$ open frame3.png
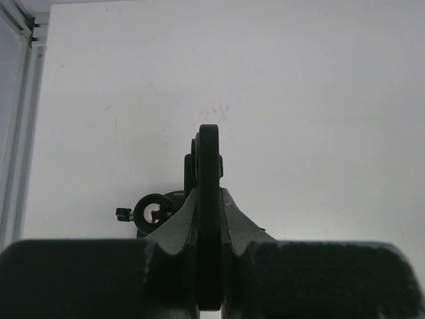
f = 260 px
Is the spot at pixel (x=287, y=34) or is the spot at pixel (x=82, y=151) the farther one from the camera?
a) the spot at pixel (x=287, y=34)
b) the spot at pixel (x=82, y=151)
a

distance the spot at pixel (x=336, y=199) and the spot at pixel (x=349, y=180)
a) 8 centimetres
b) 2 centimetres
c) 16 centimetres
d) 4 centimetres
d

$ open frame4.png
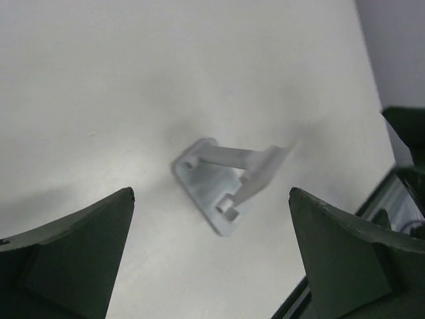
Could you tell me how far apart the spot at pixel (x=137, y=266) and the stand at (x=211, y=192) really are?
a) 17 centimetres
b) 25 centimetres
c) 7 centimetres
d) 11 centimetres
d

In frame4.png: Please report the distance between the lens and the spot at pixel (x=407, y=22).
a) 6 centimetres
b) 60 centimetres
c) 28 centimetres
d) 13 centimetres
b

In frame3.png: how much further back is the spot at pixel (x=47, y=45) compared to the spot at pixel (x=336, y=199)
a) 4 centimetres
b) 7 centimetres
b

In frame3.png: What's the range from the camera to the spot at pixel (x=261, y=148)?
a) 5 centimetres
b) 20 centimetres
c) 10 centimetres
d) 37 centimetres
d

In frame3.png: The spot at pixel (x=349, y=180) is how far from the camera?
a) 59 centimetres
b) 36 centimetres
b

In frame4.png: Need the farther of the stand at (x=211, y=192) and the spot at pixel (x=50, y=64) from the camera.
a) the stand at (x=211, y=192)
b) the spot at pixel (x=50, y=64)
a

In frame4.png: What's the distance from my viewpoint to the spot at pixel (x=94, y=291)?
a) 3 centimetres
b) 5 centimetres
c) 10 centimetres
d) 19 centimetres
c

